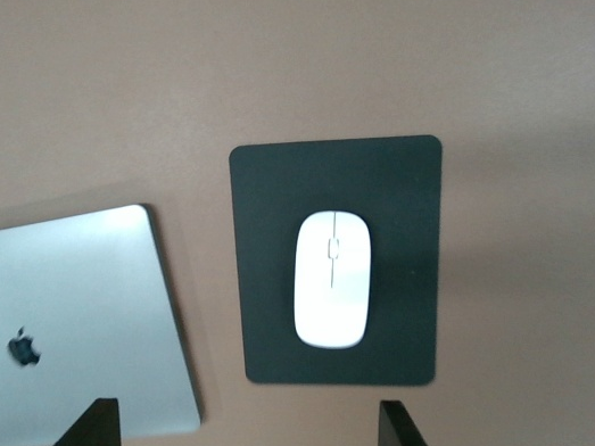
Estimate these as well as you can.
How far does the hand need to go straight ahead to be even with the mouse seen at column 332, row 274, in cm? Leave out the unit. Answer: 18.0
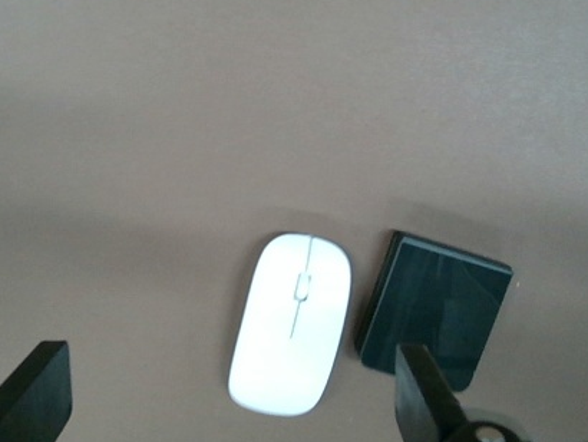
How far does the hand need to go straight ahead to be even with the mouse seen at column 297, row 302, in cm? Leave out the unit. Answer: 14.6
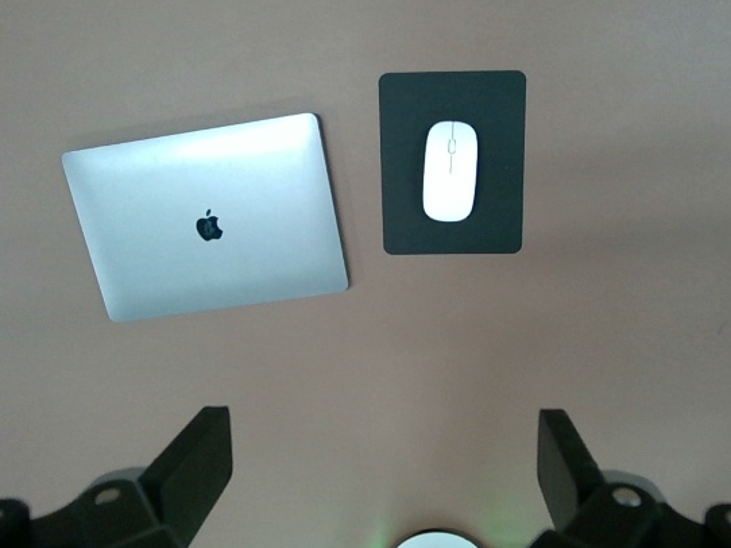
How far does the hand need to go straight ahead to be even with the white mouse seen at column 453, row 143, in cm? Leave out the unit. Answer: 42.7
